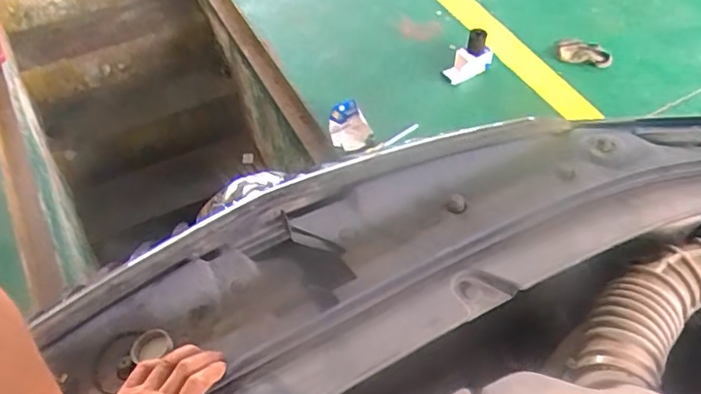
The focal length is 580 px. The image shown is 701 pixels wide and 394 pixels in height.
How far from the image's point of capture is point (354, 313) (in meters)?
0.630

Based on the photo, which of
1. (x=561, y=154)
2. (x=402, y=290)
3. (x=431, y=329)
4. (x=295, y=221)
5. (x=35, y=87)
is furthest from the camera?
(x=35, y=87)

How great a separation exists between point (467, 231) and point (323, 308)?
0.197 metres

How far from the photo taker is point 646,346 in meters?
0.589

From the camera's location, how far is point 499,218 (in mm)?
713

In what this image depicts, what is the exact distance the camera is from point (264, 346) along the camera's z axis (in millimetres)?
610

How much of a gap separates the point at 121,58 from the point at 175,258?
2.073 meters

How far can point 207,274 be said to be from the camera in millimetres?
670

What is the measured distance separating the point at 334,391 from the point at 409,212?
0.875ft

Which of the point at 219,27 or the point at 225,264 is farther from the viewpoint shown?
the point at 219,27

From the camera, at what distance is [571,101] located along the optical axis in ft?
6.465

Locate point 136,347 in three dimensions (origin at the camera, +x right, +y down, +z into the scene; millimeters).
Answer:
(-222, 157, 603)

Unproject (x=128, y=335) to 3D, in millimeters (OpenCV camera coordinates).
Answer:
(-243, 151, 633)

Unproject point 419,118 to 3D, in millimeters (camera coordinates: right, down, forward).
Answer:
(239, -273, 2014)

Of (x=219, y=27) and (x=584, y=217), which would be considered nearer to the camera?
(x=584, y=217)

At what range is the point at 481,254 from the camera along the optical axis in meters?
0.669

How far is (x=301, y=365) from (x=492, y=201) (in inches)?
12.76

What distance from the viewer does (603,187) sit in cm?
74.1

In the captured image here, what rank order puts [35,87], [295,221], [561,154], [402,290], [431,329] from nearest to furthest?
[431,329] < [402,290] < [295,221] < [561,154] < [35,87]

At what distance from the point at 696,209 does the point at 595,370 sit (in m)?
0.267

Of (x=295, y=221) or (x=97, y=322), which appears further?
(x=295, y=221)

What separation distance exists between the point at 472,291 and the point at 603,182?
250 millimetres

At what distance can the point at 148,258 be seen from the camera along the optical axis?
2.111 feet
